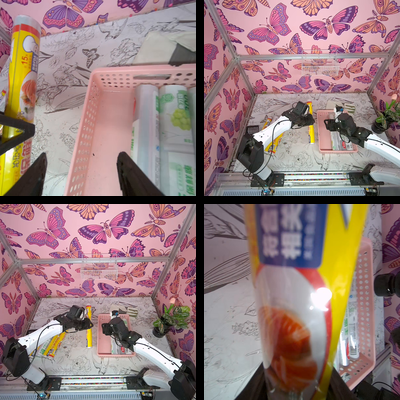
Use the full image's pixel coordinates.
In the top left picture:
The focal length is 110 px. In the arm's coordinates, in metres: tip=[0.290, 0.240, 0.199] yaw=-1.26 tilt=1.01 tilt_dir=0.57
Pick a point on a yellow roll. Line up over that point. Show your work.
Yellow roll: pixel (25, 76)
Going straight down, the gripper lands at: (113, 160)
Error right in the picture ≈ -0.079 m
Error up in the picture ≈ 0.093 m
Picture right, in the arm's axes = (cos(yaw), sin(yaw)) = (cos(-1.26), sin(-1.26)) = (0.306, -0.952)
Picture up, in the arm's axes = (-sin(yaw), cos(yaw)) = (0.952, 0.306)
Move = error right × picture right + error up × picture up = -0.079 × (0.306, -0.952) + 0.093 × (0.952, 0.306) = (0.064, 0.104) m
Goal = tip + move = (0.290, 0.240) + (0.064, 0.104) = (0.354, 0.344) m
Distance to move = √(0.064² + 0.104²) = 0.122 m
Lined up already (within 0.02 m)? 0.122 ≥ 0.02, so no
